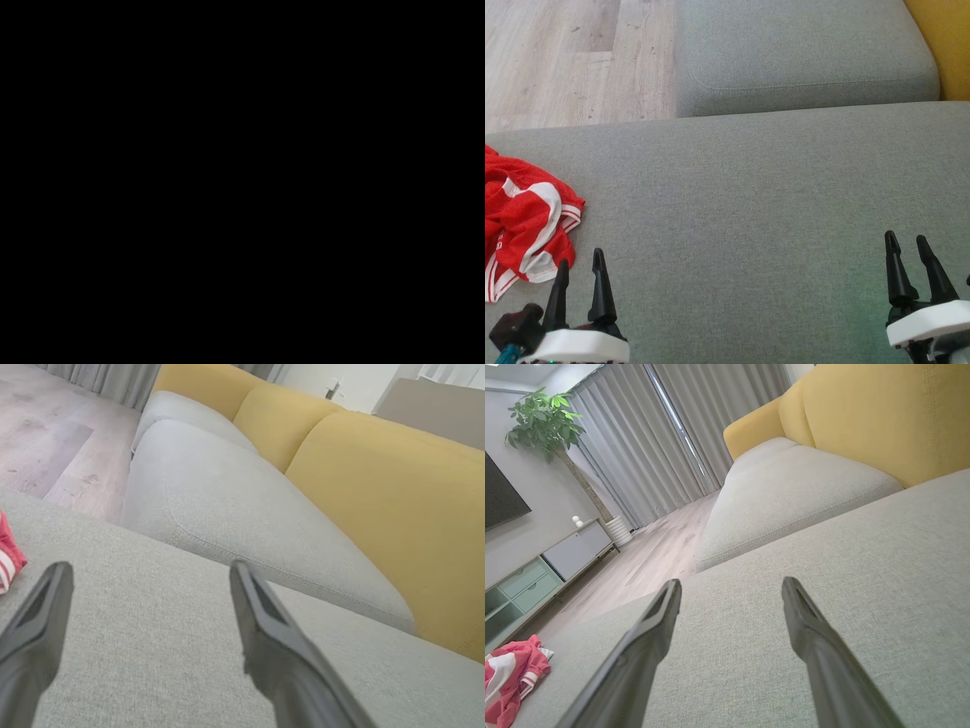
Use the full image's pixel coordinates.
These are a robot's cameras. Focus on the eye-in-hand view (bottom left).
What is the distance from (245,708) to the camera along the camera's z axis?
278mm

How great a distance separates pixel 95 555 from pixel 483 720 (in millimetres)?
434

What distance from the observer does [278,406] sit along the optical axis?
2.17 m

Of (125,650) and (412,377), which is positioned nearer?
(125,650)

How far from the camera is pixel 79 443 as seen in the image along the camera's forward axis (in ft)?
6.16

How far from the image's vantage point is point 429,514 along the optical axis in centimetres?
100.7

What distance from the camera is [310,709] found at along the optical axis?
0.229 feet

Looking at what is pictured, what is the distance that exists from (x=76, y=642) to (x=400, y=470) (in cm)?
108.4

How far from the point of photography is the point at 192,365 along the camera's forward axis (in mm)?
2676

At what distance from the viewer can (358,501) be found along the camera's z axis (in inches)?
49.47

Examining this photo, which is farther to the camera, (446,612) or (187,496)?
(446,612)

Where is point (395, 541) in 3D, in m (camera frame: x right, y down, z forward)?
(0.362, -0.012, 1.064)

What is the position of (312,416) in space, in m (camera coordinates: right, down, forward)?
(0.294, -0.565, 1.803)

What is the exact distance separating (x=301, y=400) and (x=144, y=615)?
6.136 feet

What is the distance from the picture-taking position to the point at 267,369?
3.68 m

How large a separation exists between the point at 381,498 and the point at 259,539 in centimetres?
57.1

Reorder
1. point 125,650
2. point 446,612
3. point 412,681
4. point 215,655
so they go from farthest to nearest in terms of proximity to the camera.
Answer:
point 446,612 → point 412,681 → point 215,655 → point 125,650

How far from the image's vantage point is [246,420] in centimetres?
255.0

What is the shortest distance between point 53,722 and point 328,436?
5.076 feet

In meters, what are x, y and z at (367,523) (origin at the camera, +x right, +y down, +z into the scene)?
(0.333, -0.062, 1.176)

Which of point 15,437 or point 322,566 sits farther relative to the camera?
point 15,437

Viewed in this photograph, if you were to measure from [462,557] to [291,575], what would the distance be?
1.280ft

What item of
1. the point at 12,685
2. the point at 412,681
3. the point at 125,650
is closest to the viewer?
the point at 12,685
